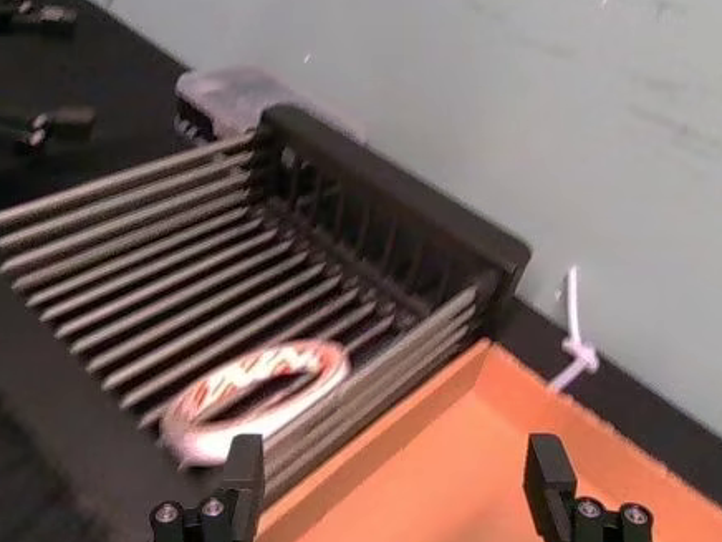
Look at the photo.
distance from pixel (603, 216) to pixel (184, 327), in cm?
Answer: 27.7 cm
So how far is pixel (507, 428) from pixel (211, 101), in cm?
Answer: 35.9 cm
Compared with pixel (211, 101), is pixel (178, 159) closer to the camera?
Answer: Yes
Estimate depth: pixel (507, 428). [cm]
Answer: 38.3 cm
